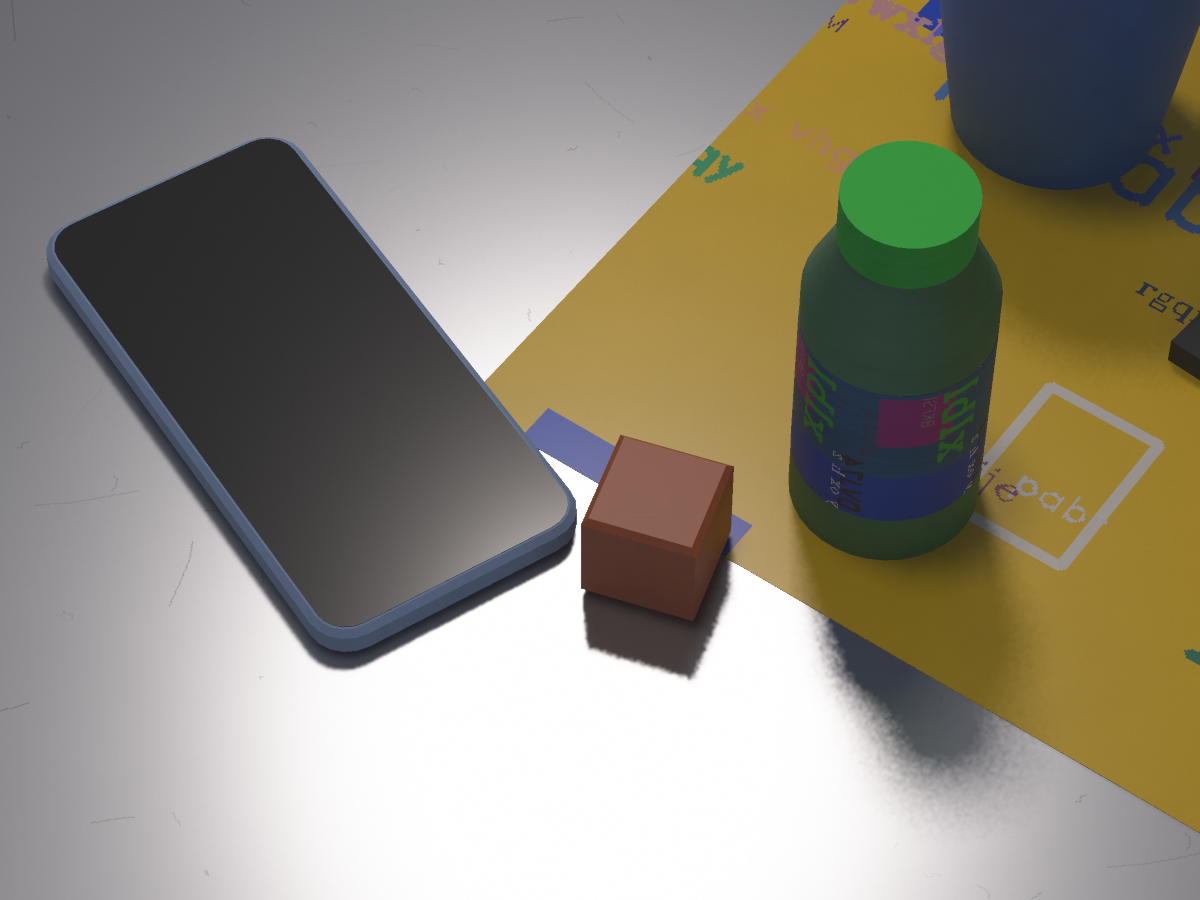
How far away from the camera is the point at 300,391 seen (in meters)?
0.934

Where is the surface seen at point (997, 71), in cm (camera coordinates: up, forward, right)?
(8.9, 95.0, 9.3)

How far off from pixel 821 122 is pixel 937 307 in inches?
5.95

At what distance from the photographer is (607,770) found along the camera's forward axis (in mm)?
880

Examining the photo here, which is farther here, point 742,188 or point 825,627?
point 742,188

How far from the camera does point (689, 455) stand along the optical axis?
899 millimetres

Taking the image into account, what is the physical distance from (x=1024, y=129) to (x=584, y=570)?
0.521 feet

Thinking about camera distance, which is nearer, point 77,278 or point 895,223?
point 895,223

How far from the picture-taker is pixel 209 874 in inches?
34.02

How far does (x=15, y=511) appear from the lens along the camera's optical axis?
0.923m

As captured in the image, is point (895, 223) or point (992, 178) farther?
point (992, 178)

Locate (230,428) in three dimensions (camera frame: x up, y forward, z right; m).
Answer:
(0.005, 0.927, -0.084)

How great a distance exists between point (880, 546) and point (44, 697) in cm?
18.9

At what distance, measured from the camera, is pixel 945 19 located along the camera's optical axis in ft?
3.149

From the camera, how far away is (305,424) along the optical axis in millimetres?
928

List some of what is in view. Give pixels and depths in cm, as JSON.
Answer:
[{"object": "bottle", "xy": [895, 357], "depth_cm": 85.9}]

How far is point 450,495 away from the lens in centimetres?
91.6

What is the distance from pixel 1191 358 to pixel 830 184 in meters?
0.101
